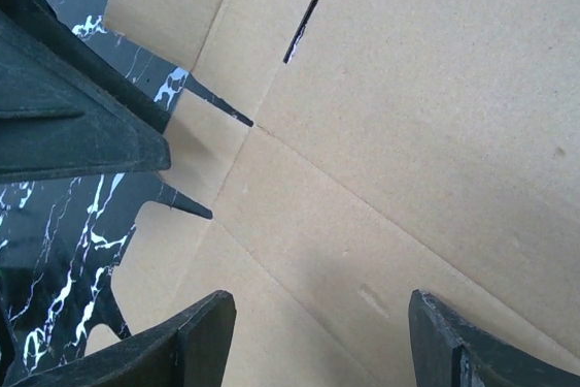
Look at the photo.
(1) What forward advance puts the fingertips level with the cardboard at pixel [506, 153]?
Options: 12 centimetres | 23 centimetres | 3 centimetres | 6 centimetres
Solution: 3 centimetres
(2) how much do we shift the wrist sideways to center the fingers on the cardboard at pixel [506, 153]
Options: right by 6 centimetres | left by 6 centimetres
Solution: right by 6 centimetres
